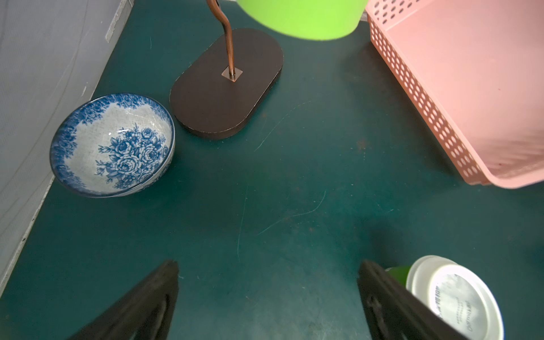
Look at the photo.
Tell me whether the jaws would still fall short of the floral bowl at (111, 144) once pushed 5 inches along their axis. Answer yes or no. Yes.
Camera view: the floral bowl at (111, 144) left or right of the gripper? left
